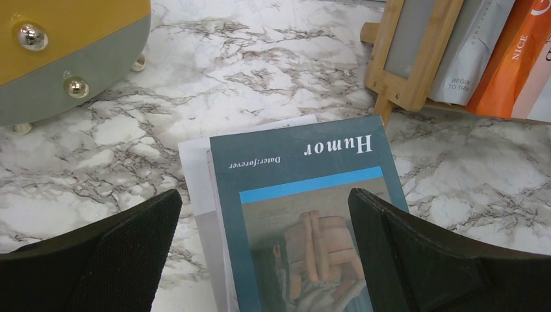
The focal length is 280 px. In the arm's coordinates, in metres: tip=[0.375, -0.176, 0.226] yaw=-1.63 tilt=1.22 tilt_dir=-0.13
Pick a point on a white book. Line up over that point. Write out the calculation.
White book: pixel (193, 149)
Going straight down, the gripper lands at: (247, 218)
Offset right in the image ≈ -0.057 m
Offset up in the image ≈ 0.087 m
Image right, in the arm's axes = (cos(yaw), sin(yaw)) = (cos(-1.63), sin(-1.63)) = (-0.059, -0.998)
Image up, in the arm's axes = (-sin(yaw), cos(yaw)) = (0.998, -0.059)
Move = offset right × image right + offset up × image up = -0.057 × (-0.059, -0.998) + 0.087 × (0.998, -0.059) = (0.090, 0.052) m
Target = tip + move = (0.375, -0.176) + (0.090, 0.052) = (0.465, -0.124) m
Distance to move = √(0.090² + 0.052²) = 0.104 m
Already lined up (within 0.02 m)? 0.104 ≥ 0.02, so no
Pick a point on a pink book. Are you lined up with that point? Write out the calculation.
Pink book: pixel (538, 74)
Going straight down, the gripper lands at: (247, 218)
Offset right in the image ≈ 0.277 m
Offset up in the image ≈ 0.139 m
Image right, in the arm's axes = (cos(yaw), sin(yaw)) = (cos(-1.63), sin(-1.63)) = (-0.059, -0.998)
Image up, in the arm's axes = (-sin(yaw), cos(yaw)) = (0.998, -0.059)
Move = offset right × image right + offset up × image up = 0.277 × (-0.059, -0.998) + 0.139 × (0.998, -0.059) = (0.122, -0.285) m
Target = tip + move = (0.375, -0.176) + (0.122, -0.285) = (0.497, -0.461) m
Distance to move = √(0.122² + (-0.285)²) = 0.310 m
Lined up (within 0.02 m)? 0.310 ≥ 0.02, so no
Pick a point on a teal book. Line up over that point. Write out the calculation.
Teal book: pixel (290, 170)
Going straight down, the gripper lands at: (247, 218)
Offset right in the image ≈ 0.037 m
Offset up in the image ≈ 0.044 m
Image right, in the arm's axes = (cos(yaw), sin(yaw)) = (cos(-1.63), sin(-1.63)) = (-0.059, -0.998)
Image up, in the arm's axes = (-sin(yaw), cos(yaw)) = (0.998, -0.059)
Move = offset right × image right + offset up × image up = 0.037 × (-0.059, -0.998) + 0.044 × (0.998, -0.059) = (0.042, -0.040) m
Target = tip + move = (0.375, -0.176) + (0.042, -0.040) = (0.417, -0.216) m
Distance to move = √(0.042² + (-0.040)²) = 0.058 m
Already lined up (within 0.02 m)? 0.058 ≥ 0.02, so no
